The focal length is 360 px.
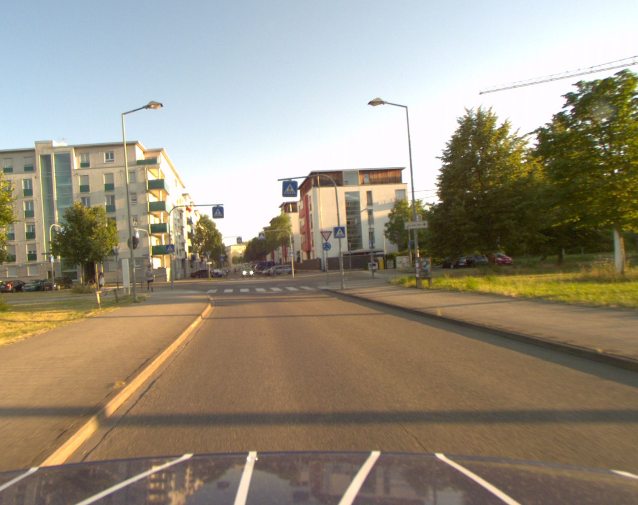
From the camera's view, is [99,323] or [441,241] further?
[441,241]

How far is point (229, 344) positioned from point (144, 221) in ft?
139

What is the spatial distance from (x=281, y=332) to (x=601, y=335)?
602 cm

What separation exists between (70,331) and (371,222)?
51.1 meters

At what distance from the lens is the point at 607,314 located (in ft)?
31.1

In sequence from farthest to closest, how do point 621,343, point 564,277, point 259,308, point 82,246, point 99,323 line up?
1. point 82,246
2. point 564,277
3. point 259,308
4. point 99,323
5. point 621,343

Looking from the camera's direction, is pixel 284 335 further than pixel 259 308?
No

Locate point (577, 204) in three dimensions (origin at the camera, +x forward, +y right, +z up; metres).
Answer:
(17.58, 10.44, 1.95)

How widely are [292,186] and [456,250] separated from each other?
1262 centimetres

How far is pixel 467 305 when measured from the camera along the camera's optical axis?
11893 millimetres

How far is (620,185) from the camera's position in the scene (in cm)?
1573

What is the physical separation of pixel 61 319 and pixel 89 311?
186 centimetres

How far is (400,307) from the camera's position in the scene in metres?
12.3

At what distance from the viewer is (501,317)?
9.71 m

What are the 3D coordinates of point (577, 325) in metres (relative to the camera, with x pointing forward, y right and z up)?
(8.54, 5.17, -1.53)

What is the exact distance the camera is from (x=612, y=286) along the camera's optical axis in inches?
601

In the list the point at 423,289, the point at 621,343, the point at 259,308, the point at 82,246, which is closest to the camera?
the point at 621,343

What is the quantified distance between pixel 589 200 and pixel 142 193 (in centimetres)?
4344

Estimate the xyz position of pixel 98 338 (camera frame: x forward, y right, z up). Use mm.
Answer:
(7515, -5097, -1964)

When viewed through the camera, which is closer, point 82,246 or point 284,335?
point 284,335

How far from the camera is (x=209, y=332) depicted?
28.9 feet

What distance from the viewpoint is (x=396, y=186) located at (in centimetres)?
5821

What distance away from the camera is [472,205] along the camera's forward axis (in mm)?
27400
